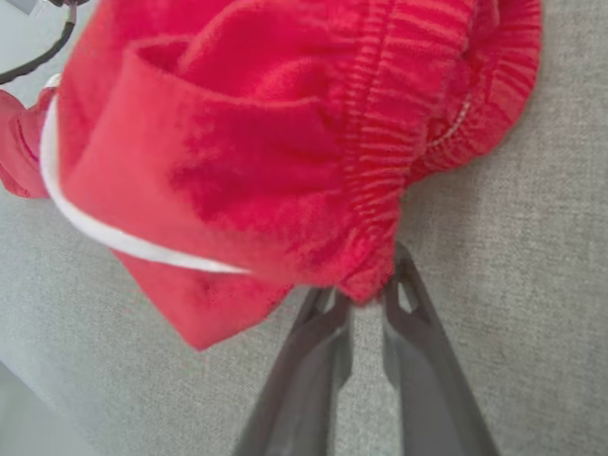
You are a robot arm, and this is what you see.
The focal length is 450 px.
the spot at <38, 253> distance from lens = 11.5 inches
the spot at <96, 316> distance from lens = 9.1 inches
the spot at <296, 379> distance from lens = 2.7 inches
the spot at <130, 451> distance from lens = 7.6 inches
